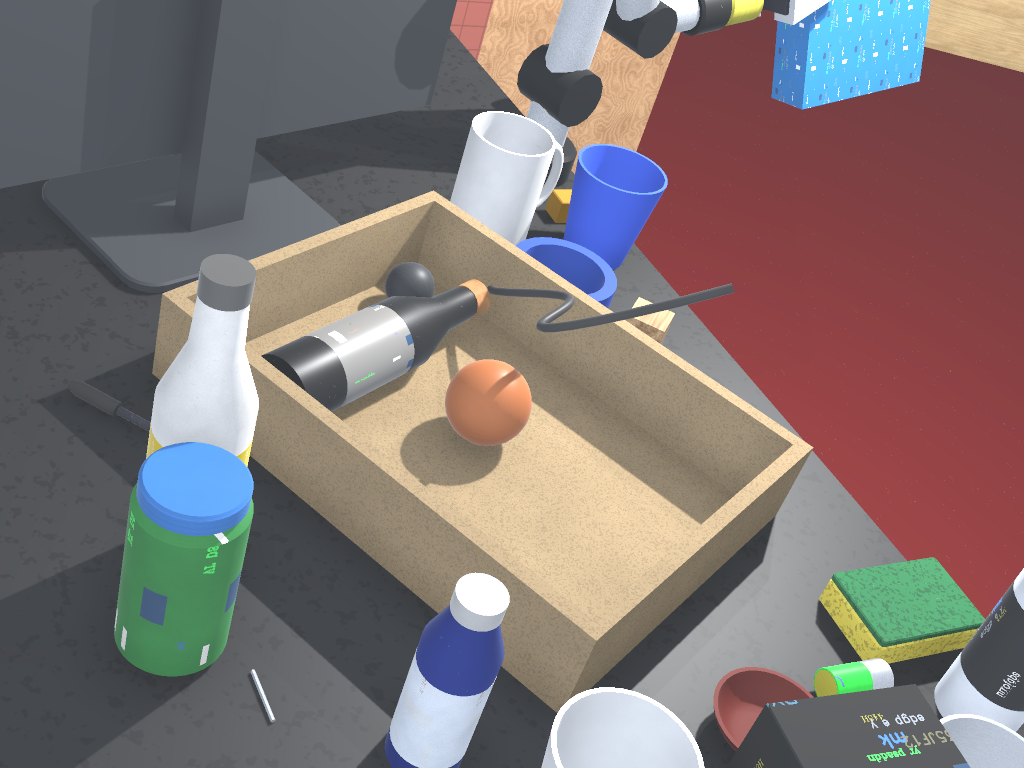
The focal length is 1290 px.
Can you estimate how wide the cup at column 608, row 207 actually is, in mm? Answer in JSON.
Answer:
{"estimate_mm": 79}
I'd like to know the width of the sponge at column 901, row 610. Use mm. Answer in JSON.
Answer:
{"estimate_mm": 75}
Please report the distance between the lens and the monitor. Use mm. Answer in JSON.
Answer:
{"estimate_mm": 1039}
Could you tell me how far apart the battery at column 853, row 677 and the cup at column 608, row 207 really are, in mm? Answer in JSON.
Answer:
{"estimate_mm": 505}
